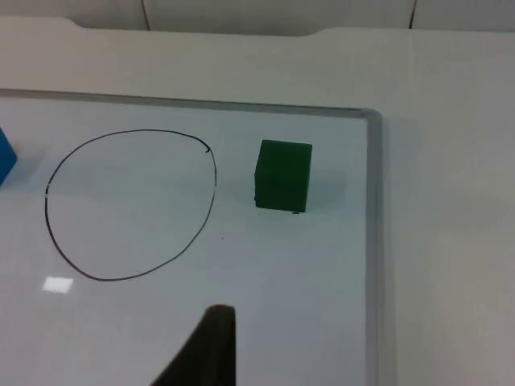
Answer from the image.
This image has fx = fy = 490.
1. How much is the width of the green cube?
a: 2.3 cm
b: 1.1 cm
c: 4.9 cm
c
2. In the actual world, the green cube at pixel x=282, y=176 is how far from the whiteboard at pixel x=129, y=197?
a: 5.5 cm
b: 9.5 cm
c: 16.6 cm
c
